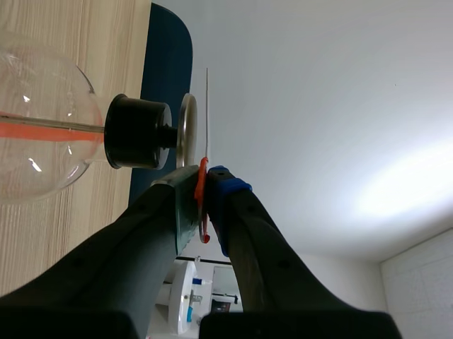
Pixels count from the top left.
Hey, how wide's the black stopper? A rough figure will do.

Just about 3cm.

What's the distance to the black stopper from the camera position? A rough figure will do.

That's 13cm.

